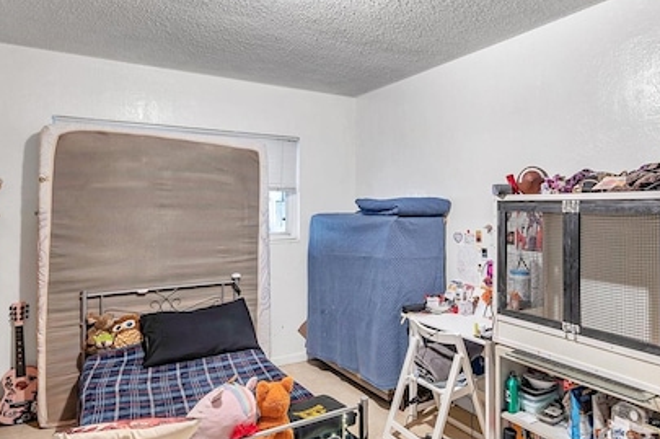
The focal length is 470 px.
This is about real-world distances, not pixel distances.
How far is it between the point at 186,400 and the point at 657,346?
2.33m

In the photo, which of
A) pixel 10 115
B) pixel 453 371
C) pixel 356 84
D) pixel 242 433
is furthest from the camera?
pixel 356 84

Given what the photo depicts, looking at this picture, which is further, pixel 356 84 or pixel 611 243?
pixel 356 84

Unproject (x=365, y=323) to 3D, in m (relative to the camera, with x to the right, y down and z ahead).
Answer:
(0.29, 0.78, 3.56)

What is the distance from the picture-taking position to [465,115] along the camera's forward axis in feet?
11.0

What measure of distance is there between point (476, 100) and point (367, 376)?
2.18 meters

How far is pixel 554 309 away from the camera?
2.28 m

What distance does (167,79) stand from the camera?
12.9 feet

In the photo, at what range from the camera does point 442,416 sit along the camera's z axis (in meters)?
2.65

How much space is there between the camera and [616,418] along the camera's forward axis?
201cm

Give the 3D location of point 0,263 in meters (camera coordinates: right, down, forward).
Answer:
(-2.25, 0.30, 3.52)

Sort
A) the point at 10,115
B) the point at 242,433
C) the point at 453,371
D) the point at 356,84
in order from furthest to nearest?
the point at 356,84
the point at 10,115
the point at 453,371
the point at 242,433

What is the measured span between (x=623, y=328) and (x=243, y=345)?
2400 millimetres

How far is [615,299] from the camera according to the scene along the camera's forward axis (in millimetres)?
2089

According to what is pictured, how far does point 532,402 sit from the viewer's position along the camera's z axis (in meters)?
2.43

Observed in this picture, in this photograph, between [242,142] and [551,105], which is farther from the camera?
[242,142]

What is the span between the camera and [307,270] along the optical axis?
15.0ft

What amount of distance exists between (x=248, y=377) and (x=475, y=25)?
2567mm

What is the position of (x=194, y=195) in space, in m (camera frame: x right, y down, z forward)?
(-1.03, -0.20, 3.76)

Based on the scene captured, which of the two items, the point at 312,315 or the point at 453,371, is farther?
the point at 312,315

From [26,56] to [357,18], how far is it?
2423 mm

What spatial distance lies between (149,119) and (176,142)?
0.40 m

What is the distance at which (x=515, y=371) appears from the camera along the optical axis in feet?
8.44
